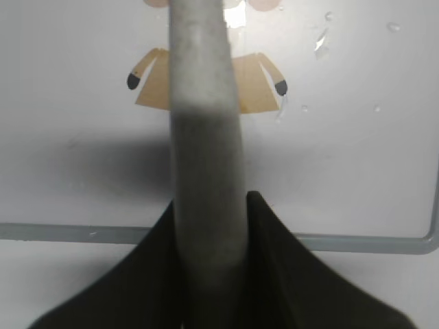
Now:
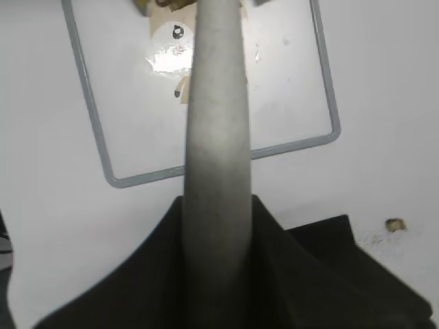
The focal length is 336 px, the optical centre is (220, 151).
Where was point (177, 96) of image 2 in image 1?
[133, 86]
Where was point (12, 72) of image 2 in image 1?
out of view
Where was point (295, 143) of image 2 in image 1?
[348, 239]
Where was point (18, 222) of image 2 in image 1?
out of view
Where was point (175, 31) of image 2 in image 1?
out of view
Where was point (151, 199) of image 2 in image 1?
[46, 270]
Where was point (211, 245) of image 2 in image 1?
moved
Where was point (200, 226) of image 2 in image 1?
moved
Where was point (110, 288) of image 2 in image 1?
on the gripper
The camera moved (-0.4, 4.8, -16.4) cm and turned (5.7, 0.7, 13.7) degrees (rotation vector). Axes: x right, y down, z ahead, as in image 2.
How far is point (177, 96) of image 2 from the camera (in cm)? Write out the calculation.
In image 1: (133, 86)
Lens distortion: small
Corrected for the turn = (133, 86) rotated by (-5.7, -0.7, -13.7) degrees = (121, 142)
Shift in x = 121 − 177 = -56 px
Pixels from centre = 121 − 220 = -99 px
Depth = (focal length × move right − pixels from centre × move ahead) / shift = (336 × (-0.4) − (-99) × (-16.4)) / (-56) = (-134.4 − 1623.6) / (-56) = -1758 / (-56) = 31.4 cm
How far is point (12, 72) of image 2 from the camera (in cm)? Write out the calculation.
In image 1: out of view, so can't triangulate
Depth ≈ 30.9 cm
